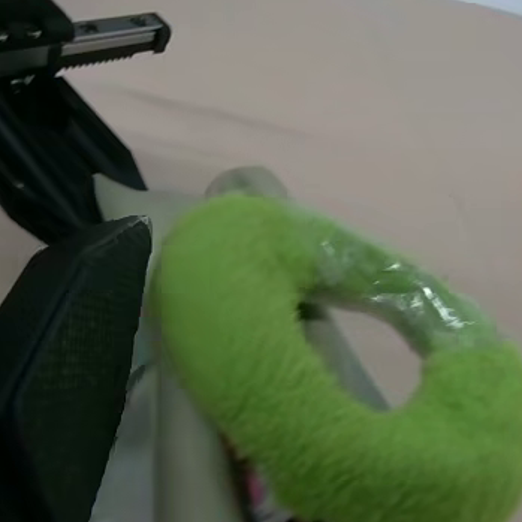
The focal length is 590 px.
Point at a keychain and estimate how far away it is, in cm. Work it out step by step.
Position in the image: (335, 400)
Endpoints: (276, 497), (402, 259)
Span in pixels = √((402 - 276)² + (497 - 259)²) = 269 px
Physical span ≈ 4.4 cm
Distance = focal length × physical span / span in pixels = 590 × 4.4 / 269 = 9.7 cm
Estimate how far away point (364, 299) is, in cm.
10.3
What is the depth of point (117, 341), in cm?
8.3
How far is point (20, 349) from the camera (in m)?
0.062
